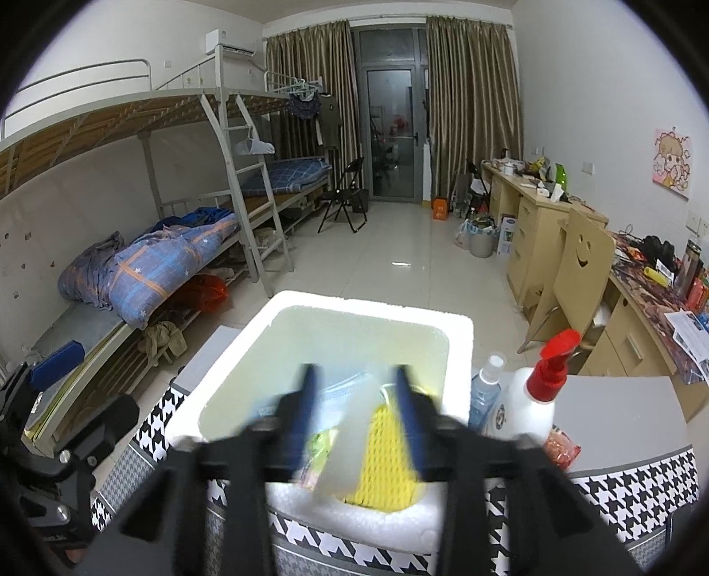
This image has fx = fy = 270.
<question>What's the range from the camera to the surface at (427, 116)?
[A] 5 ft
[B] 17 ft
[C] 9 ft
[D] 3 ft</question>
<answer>C</answer>
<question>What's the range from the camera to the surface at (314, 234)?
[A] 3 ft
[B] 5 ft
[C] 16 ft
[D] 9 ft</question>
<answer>D</answer>
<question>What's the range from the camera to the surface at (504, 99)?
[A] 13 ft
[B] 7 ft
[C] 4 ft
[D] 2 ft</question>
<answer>B</answer>
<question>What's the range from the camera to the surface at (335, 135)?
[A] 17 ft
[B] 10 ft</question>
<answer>B</answer>
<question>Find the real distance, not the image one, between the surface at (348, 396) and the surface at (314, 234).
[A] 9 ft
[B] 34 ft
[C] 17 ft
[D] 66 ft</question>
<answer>A</answer>
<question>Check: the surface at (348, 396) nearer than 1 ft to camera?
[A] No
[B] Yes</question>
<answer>B</answer>
